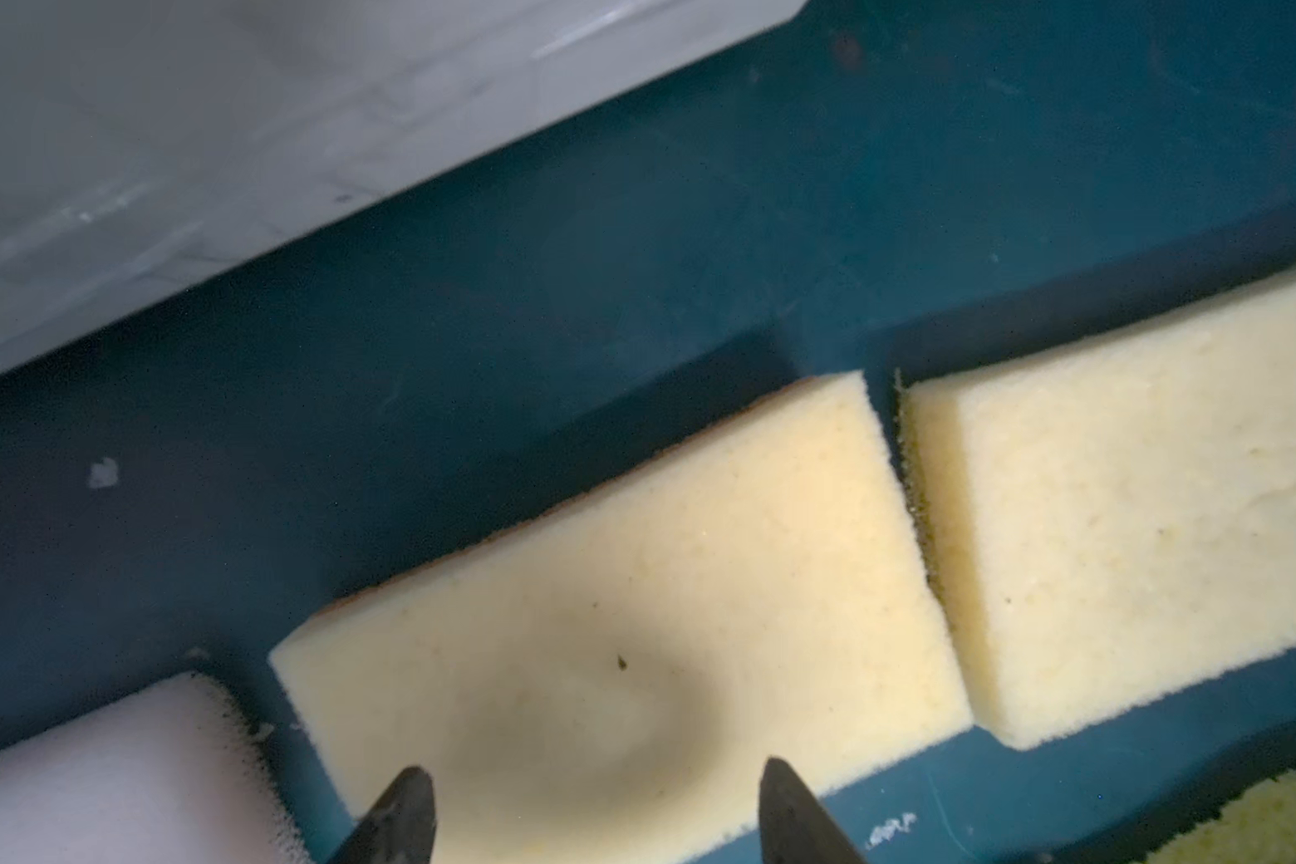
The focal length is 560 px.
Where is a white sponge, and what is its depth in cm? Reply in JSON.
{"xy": [22, 799], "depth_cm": 9.4}
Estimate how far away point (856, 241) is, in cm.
11.4
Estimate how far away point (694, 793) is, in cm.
10.6
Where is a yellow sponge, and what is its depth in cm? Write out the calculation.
Pixel: (625, 591)
Edge pixels: (348, 811), (913, 540)
Size in the image = √((913 − 348)² + (811 − 540)²) = 627 px
Physical size ≈ 11.3 cm
Distance = focal length × physical size / size in the image = 560 × 11.3 / 627 = 10.1 cm
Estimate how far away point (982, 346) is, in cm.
12.0
